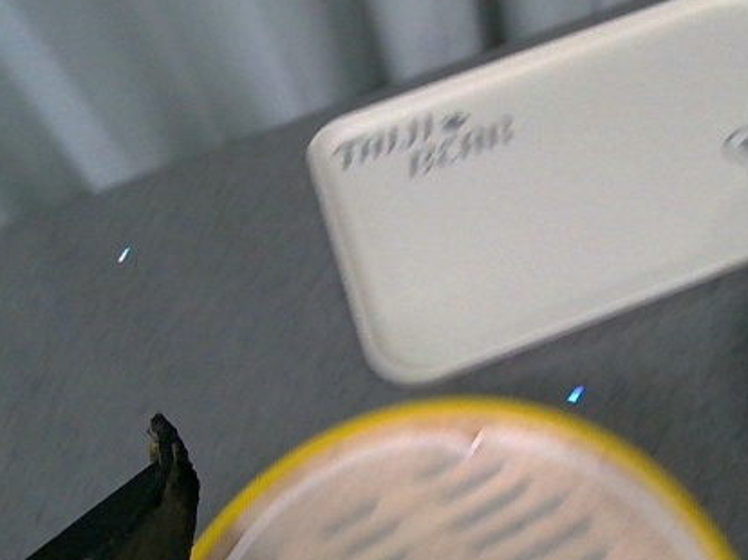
If this photo were flipped left to right, which half would the part of the white tray near (542, 190) appear in, right or left?
left

Of the two upright gridlines in a rule-of-thirds overlay, which one, right or left, is more distant from the white tray near (542, 190)?
left

